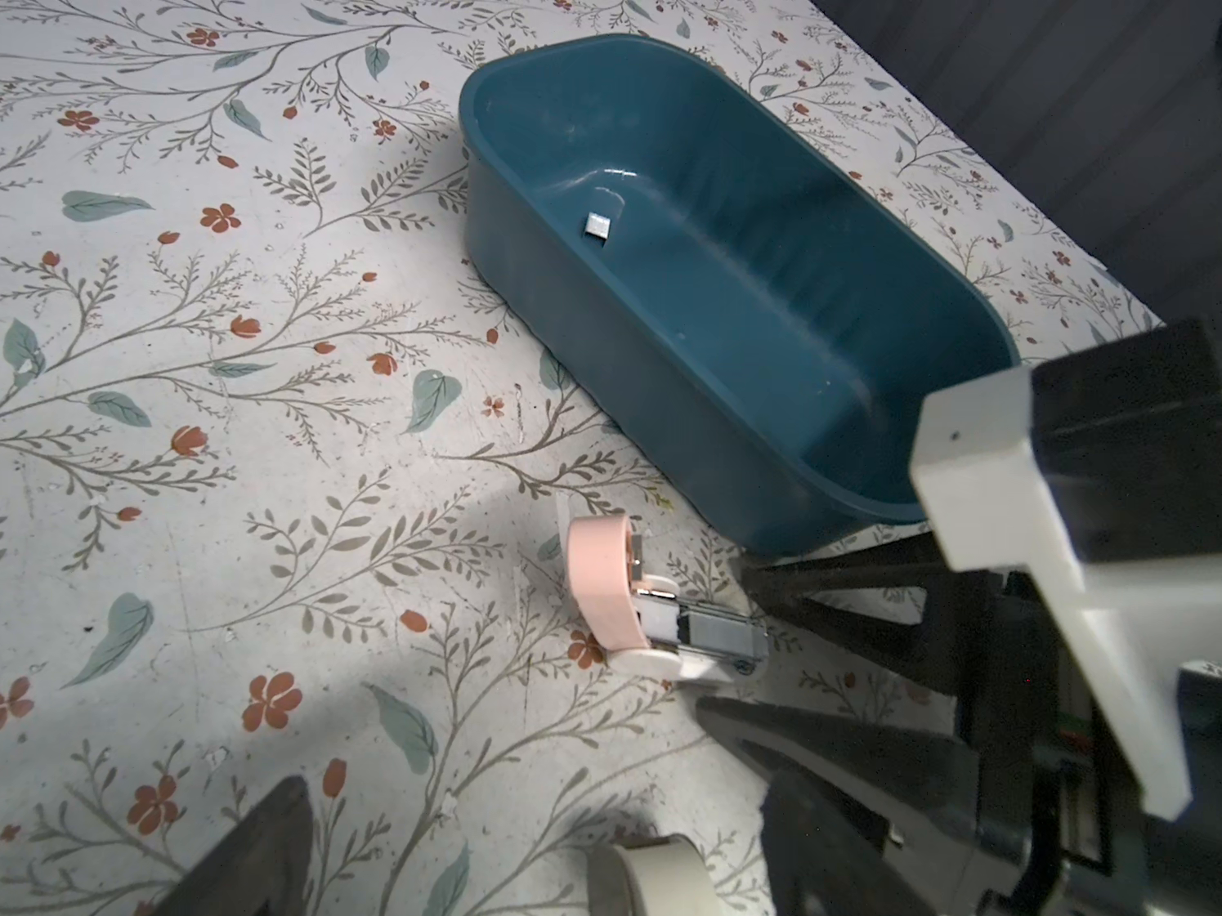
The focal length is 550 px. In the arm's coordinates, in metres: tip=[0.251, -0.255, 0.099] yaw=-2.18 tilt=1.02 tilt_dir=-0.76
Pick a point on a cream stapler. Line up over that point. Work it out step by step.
Cream stapler: pixel (660, 900)
Going straight down, the gripper lands at: (466, 822)
Gap right in the image ≈ 0.047 m
Gap up in the image ≈ -0.017 m
Image right, in the arm's axes = (cos(yaw), sin(yaw)) = (cos(-2.18), sin(-2.18)) = (-0.572, -0.820)
Image up, in the arm's axes = (-sin(yaw), cos(yaw)) = (0.820, -0.572)
Move = gap right · image right + gap up · image up = 0.047 · (-0.572, -0.820) + (-0.017) · (0.820, -0.572) = (-0.041, -0.029) m
Target = tip + move = (0.251, -0.255) + (-0.041, -0.029) = (0.210, -0.284) m
Length of the move = √((-0.041)² + (-0.029)²) = 0.050 m
Lined up already (within 0.02 m)? 0.050 ≥ 0.02, so no
